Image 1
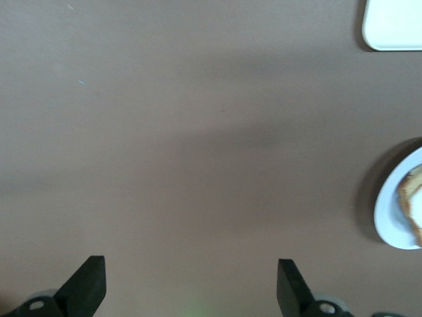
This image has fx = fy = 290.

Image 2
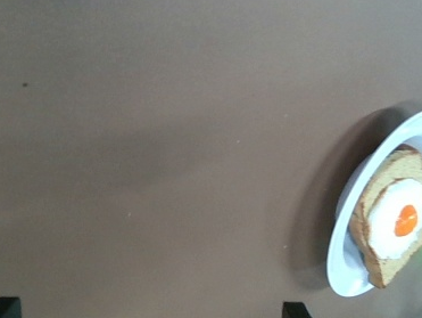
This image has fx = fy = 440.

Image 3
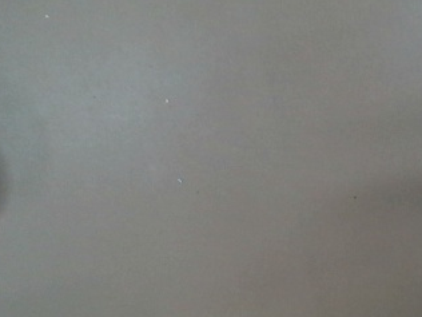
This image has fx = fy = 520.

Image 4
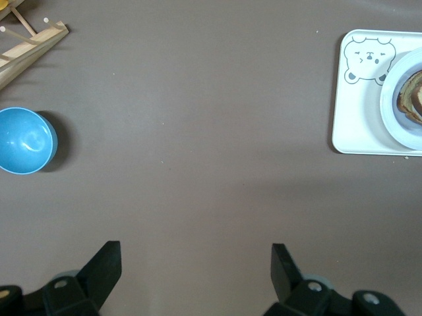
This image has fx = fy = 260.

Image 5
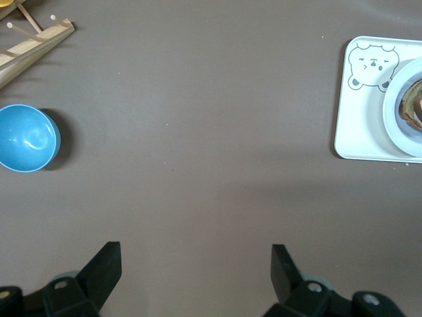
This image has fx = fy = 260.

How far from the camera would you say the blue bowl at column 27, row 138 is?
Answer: 0.542 metres.
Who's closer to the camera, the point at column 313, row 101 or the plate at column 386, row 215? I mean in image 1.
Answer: The point at column 313, row 101.
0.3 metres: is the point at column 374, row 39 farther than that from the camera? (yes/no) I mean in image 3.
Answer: Yes.
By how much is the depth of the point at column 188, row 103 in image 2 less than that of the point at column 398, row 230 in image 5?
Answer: 0.332 metres.
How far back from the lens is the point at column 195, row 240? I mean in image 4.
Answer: 0.597 metres.
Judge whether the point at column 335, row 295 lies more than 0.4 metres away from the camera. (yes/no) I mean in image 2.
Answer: Yes.
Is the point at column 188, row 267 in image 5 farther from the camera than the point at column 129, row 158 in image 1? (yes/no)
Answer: Yes.
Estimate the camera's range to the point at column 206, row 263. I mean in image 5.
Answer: 0.605 metres.
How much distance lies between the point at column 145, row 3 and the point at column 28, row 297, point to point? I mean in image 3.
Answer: 0.345 metres.
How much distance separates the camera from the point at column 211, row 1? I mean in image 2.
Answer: 0.264 metres.
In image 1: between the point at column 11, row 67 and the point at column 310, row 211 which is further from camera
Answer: The point at column 310, row 211.
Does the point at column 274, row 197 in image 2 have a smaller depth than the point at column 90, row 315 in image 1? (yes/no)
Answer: No.
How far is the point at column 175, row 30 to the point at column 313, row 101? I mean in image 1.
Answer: 0.222 metres.
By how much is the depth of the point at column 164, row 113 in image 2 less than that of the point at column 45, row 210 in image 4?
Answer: 0.305 metres.
